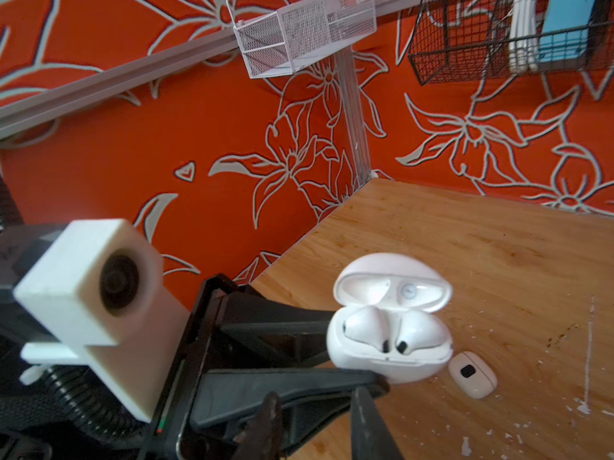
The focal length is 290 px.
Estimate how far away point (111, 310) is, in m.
0.095
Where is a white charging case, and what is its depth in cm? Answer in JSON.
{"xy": [390, 282], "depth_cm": 11.5}
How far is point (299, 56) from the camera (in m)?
0.498
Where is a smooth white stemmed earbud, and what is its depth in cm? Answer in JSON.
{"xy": [364, 324], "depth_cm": 10.9}
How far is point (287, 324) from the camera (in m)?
0.138
